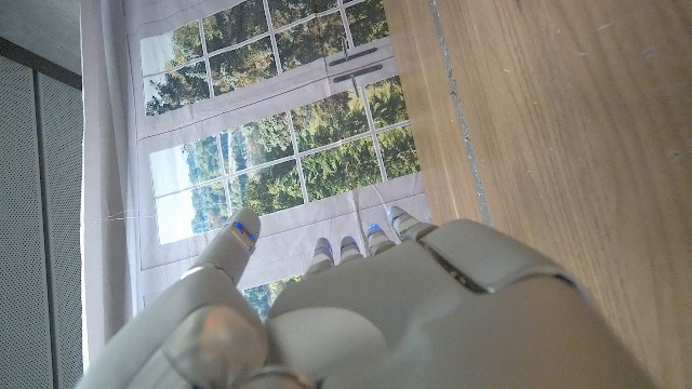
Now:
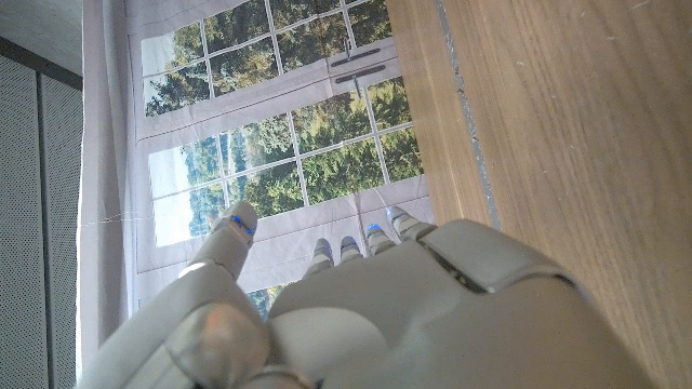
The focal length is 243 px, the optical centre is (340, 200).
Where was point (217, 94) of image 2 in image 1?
[217, 93]
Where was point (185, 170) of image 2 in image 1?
[186, 169]
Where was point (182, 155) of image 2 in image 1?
[183, 153]
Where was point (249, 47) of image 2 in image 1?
[248, 46]
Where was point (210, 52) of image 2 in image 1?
[209, 51]
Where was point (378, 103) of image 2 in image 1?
[376, 102]
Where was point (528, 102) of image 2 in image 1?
[513, 106]
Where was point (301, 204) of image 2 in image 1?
[301, 202]
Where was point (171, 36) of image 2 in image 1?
[170, 35]
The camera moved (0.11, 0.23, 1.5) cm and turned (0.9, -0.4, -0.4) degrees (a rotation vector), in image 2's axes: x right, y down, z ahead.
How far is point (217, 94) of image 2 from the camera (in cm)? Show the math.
In image 1: (217, 93)
Lens distortion: small, but non-square pixels can throw off triangulation
Depth ≈ 65.1 cm
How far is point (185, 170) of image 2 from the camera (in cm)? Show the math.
In image 1: (186, 169)
Lens distortion: small
With the camera's turn undone = (186, 169) rotated by (-0.9, 0.4, 0.4) degrees = (189, 172)
Disparity in x = 189 − 185 = 4 px, too small to triangulate
Depth ≈ 62.9 cm
